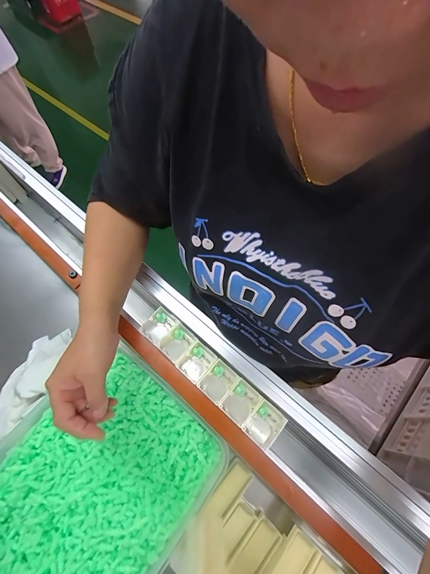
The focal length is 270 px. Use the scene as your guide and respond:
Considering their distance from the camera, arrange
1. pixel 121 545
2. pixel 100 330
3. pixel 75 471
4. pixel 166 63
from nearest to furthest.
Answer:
pixel 166 63, pixel 100 330, pixel 121 545, pixel 75 471

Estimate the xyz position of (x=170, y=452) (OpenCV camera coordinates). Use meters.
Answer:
(-0.062, 0.229, 0.375)

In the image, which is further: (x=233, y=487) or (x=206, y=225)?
(x=233, y=487)

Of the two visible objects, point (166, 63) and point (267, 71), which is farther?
point (166, 63)

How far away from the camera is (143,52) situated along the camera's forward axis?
8.10 inches

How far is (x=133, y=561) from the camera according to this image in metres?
0.328

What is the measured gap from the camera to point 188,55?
18.8cm

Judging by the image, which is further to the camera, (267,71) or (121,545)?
(121,545)

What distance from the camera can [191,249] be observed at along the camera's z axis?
280 millimetres

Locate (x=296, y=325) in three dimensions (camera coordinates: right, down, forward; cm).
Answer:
(7.7, 3.6, 25.5)

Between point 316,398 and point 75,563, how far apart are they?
626 mm

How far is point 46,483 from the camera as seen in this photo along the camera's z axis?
14.06 inches

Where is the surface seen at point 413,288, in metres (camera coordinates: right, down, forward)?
(0.132, 0.001, 0.180)

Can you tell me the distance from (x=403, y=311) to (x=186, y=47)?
23.9 cm

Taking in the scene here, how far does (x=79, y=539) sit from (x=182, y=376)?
0.236 meters

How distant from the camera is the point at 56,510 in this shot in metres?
0.348

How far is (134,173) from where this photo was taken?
0.284 m

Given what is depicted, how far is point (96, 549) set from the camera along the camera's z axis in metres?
0.328

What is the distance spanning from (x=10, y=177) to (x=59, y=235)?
0.162 meters

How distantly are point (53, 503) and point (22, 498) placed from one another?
4.0 centimetres

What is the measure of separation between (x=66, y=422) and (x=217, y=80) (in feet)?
1.068

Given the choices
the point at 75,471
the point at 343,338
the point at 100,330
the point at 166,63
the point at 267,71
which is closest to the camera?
the point at 267,71

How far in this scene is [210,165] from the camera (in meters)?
0.220
